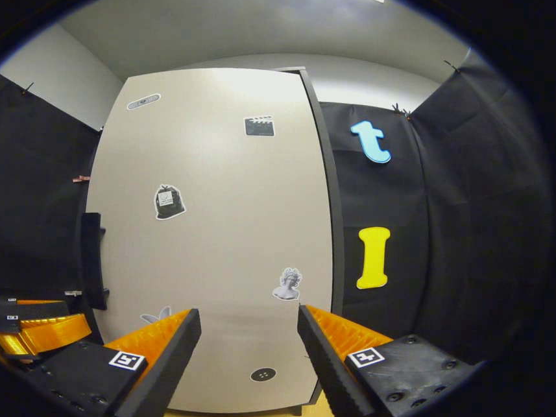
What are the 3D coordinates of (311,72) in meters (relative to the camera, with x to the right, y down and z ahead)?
(0.281, -1.084, 1.172)

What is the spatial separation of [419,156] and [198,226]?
1.161m

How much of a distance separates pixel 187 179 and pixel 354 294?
831mm

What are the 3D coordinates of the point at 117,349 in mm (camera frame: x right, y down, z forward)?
(-76, 82, 57)

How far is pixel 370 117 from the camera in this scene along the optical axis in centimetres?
99.1

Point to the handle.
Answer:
(91, 259)

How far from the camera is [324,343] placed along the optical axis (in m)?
0.090

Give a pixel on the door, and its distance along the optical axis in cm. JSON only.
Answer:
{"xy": [217, 237], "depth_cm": 28.6}

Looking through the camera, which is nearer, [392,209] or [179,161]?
[179,161]

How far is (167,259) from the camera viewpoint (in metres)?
0.268

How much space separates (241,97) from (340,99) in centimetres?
99.7

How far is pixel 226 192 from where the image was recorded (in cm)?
30.2

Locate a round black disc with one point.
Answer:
(263, 375)

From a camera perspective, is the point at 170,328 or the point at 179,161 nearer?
the point at 170,328

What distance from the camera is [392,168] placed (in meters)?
0.914

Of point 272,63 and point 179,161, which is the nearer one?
point 179,161

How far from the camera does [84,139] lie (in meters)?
0.801

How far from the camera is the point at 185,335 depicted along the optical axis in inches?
3.87

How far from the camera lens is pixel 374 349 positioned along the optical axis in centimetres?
7.0

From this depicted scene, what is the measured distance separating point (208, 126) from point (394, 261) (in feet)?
3.037
